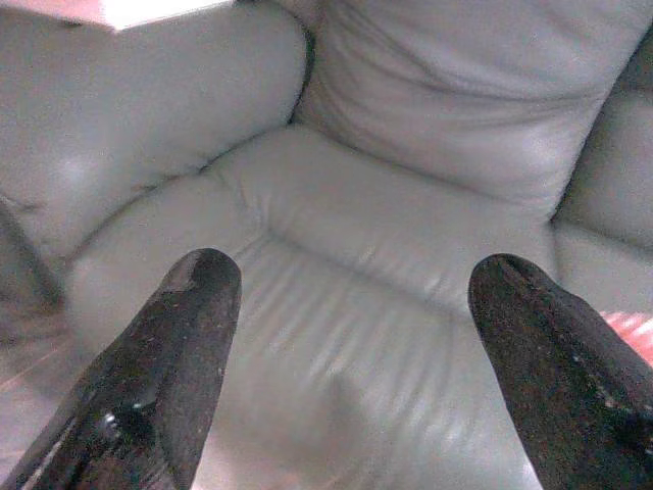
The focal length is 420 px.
The spot at pixel (111,42) lies at roughly 594mm from the camera.
The distance between the camera and the spot at pixel (114,27) comes out to 613mm.
The range from the camera to the spot at pixel (301,330) is 474mm.
Behind the spot at pixel (307,321), at a greater camera distance, sits the spot at pixel (335,106), by 307mm.
Comparing how far the spot at pixel (592,121) and the spot at pixel (133,178) are from the camera, the farther is the spot at pixel (592,121).
